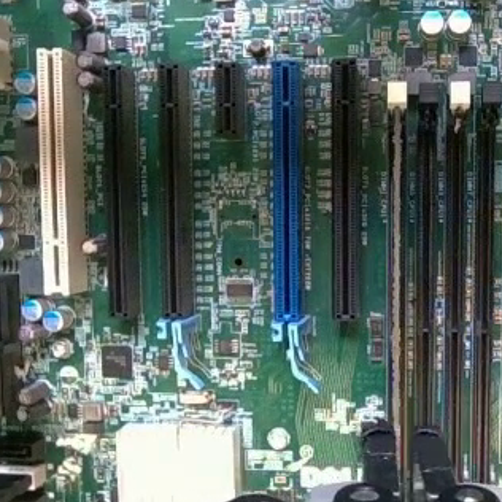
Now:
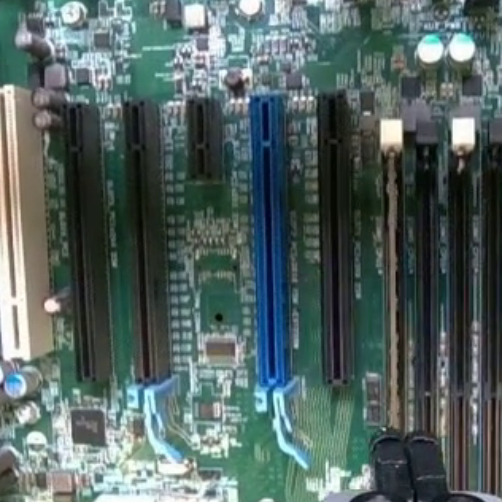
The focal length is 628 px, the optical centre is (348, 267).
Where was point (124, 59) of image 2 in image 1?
[158, 29]
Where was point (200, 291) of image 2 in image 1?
[222, 238]
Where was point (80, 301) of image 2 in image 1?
[114, 243]
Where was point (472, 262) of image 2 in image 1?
[466, 213]
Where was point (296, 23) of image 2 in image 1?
out of view
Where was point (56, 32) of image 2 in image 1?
[97, 4]
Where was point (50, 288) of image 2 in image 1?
[85, 234]
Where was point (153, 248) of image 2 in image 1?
[181, 198]
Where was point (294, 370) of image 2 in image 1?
[306, 310]
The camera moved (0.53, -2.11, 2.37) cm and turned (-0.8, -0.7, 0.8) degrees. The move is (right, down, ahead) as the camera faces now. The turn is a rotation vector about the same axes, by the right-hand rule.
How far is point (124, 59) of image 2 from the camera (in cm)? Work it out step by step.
In image 1: (158, 29)
Lens distortion: small
With the camera's turn undone = (158, 29) rotated by (0.8, 0.7, -0.8) degrees = (162, 22)
Shift in x = 162 - 124 = 38 px
Pixels from centre = 162 - 348 = -186 px
Depth = (focal length * move right - pixels from centre * move ahead) / shift = (628 * 0.53 - (-186) * 2.37) / 38 = (332.84 - (-440.82)) / 38 = 773.66 / 38 = 20.4 cm
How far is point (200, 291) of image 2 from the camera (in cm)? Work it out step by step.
In image 1: (222, 238)
Lens distortion: small
With the camera's turn undone = (222, 238) rotated by (0.8, 0.7, -0.8) degrees = (229, 231)
Shift in y = 231 - 291 = -60 px
Pixels from centre = 231 - 267 = -36 px
Depth = (focal length * move down - pixels from centre * move ahead) / shift = (628 * (-2.11) - (-36) * 2.37) / (-60) = (-1325.08 - (-85.32)) / (-60) = -1239.76 / (-60) = 20.7 cm
